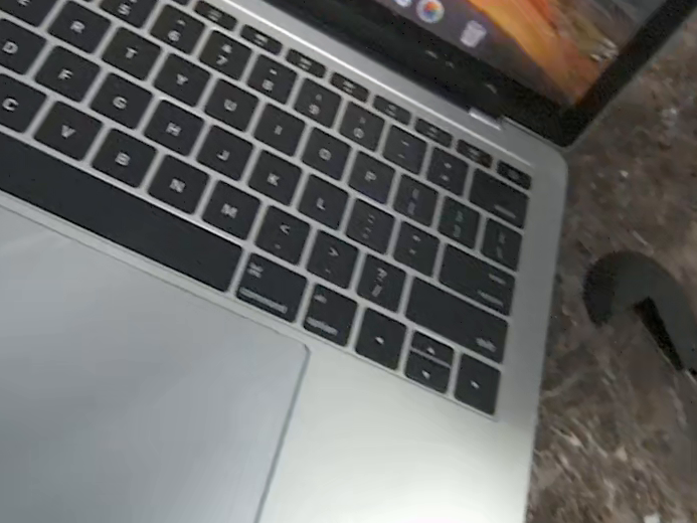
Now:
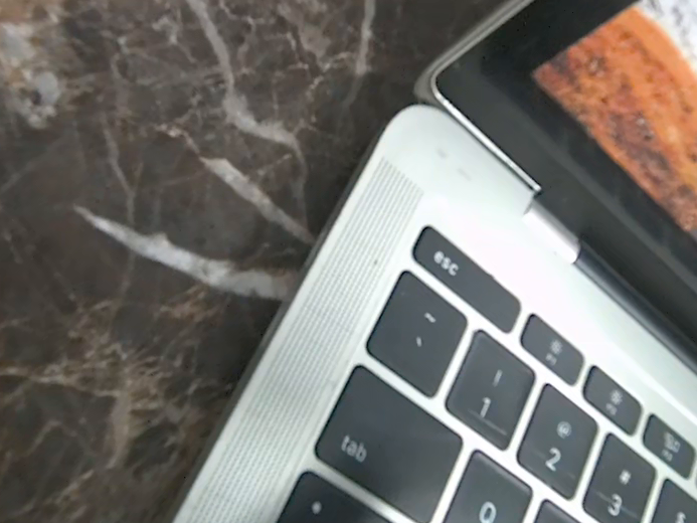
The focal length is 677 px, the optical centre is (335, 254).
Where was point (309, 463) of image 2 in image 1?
out of view
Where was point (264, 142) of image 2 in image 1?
out of view
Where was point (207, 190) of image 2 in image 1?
out of view
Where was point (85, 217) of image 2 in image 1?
out of view
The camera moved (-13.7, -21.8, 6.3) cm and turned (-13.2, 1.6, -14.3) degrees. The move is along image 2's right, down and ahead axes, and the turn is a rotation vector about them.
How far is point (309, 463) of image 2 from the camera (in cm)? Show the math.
In image 1: out of view, so can't triangulate
Depth by eye: about 11.2 cm
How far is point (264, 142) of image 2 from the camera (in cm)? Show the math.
In image 1: out of view, so can't triangulate
Depth by eye: about 12.0 cm
